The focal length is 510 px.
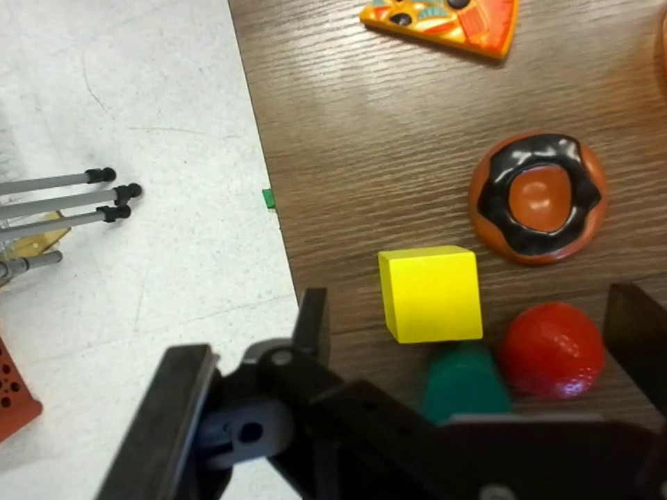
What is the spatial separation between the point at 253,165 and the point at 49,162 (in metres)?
0.445

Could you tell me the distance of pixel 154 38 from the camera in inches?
40.24

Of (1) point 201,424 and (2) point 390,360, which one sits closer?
(1) point 201,424

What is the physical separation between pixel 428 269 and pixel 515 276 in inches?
1.95

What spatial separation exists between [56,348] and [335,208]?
1.102 m

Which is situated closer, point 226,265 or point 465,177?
point 465,177

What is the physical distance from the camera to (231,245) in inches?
41.03

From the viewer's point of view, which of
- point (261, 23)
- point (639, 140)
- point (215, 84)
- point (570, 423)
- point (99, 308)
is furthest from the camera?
point (99, 308)

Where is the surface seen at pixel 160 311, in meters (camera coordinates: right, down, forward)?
(-0.357, 0.128, 1.095)

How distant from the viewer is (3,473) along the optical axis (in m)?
1.227

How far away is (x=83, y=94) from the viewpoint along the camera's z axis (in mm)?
1076

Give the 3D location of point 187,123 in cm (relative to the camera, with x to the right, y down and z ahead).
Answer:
(-28.4, -25.0, 103.0)

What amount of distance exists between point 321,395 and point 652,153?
0.674 ft

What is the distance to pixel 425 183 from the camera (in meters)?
0.247

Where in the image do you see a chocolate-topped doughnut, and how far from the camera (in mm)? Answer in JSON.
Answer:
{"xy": [538, 198], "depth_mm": 213}

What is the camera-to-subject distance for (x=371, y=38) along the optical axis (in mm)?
244

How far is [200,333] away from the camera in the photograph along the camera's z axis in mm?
1080

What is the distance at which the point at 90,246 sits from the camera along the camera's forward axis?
1114mm

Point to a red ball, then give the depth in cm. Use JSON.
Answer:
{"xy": [554, 351], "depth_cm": 20.9}
